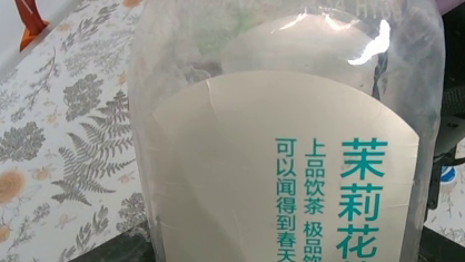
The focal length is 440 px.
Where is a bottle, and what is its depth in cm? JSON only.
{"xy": [287, 67], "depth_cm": 7.4}
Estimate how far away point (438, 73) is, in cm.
8.8
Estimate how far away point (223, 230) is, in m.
0.086
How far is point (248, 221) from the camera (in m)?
0.084
